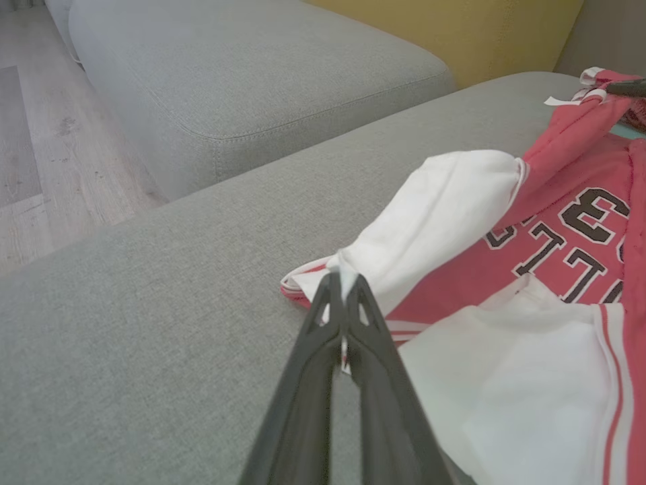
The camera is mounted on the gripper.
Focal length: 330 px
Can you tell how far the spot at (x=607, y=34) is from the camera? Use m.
It's 0.669 m away.

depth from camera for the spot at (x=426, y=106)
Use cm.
Looks like 43.7 cm.

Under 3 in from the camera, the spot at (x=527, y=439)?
No

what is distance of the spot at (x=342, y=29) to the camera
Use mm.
Around 685 mm.

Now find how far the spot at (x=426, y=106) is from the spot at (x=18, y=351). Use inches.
Best guess: 18.6 in.

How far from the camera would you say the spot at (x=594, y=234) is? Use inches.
The depth is 9.3 in.

